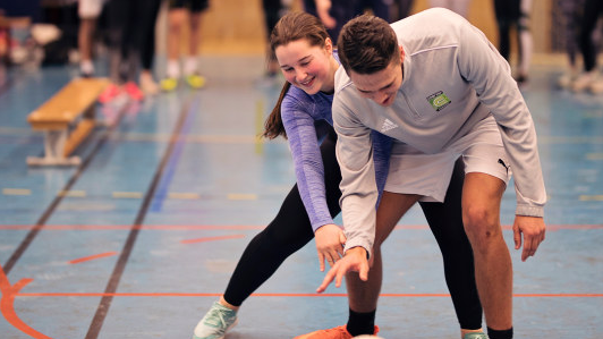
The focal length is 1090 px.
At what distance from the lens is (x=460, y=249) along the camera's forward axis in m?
3.76

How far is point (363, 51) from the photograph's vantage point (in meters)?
3.09

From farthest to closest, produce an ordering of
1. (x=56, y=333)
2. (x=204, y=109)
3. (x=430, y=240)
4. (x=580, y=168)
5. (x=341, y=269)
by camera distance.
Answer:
(x=204, y=109)
(x=580, y=168)
(x=430, y=240)
(x=56, y=333)
(x=341, y=269)

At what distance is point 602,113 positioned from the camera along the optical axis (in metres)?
9.83

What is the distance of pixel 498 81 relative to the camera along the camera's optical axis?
10.9ft

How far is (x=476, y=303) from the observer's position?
384 centimetres

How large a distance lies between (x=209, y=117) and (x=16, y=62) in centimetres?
498

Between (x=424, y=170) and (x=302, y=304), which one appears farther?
(x=302, y=304)

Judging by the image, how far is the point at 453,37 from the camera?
130 inches

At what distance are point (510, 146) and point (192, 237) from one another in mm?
2547

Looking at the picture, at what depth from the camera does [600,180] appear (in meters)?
6.98

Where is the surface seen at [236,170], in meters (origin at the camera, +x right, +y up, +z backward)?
(-0.44, -0.01, -7.36)

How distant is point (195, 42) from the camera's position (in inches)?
469

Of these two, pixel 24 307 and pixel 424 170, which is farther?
pixel 24 307

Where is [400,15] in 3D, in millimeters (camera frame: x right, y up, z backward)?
(1115, 1733, -12219)

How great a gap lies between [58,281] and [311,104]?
170 centimetres

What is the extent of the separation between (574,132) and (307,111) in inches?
221

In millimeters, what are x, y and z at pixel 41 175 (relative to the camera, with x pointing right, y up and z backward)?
(-1711, -37, -7186)

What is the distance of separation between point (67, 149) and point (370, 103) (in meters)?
4.80

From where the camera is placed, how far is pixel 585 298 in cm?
452

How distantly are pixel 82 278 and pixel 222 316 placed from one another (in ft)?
3.46

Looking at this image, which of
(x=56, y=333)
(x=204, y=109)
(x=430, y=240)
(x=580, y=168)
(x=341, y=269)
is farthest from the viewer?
(x=204, y=109)

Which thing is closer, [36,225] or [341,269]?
[341,269]
